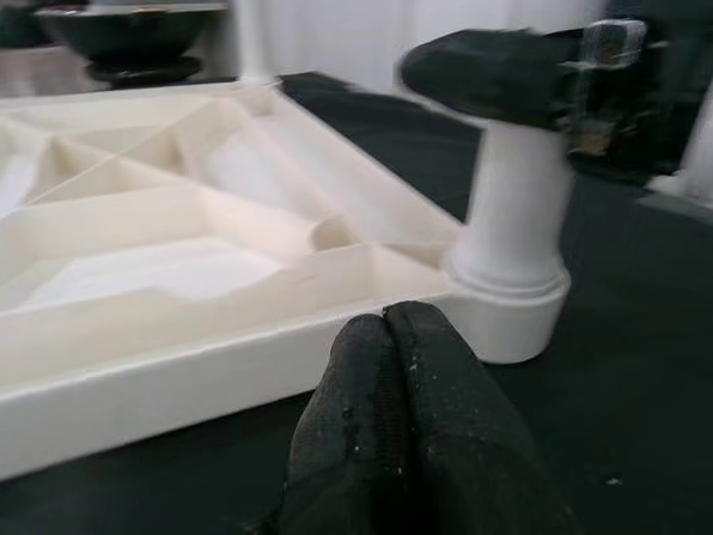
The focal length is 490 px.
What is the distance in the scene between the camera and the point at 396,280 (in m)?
0.20

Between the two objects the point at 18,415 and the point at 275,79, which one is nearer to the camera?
the point at 18,415

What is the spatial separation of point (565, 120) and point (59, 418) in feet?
0.59

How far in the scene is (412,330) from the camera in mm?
82

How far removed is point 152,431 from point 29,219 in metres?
0.13

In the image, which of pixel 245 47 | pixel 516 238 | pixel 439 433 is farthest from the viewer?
pixel 245 47

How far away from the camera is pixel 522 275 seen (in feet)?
0.63

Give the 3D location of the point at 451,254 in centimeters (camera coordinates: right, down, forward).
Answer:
(4.0, -0.6, 20.8)

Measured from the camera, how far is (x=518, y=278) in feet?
0.63

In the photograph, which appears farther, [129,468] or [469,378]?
[129,468]

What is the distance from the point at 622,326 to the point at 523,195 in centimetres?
11.4

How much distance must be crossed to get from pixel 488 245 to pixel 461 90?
0.208 ft

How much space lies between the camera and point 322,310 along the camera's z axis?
19.8 centimetres

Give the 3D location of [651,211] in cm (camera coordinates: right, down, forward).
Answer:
(22.9, -4.4, 37.7)

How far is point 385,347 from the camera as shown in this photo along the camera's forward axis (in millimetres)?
77

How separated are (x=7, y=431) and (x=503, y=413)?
151 millimetres

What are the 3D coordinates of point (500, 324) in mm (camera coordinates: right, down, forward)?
(59, 23, 199)

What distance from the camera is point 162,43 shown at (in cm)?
84.3

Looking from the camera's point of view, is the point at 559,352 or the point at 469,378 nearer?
the point at 469,378

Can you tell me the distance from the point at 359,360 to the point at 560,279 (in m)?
0.16

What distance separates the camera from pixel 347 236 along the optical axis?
0.730ft

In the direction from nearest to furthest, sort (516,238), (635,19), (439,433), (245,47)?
(439,433)
(635,19)
(516,238)
(245,47)

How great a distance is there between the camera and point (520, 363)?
0.700 feet
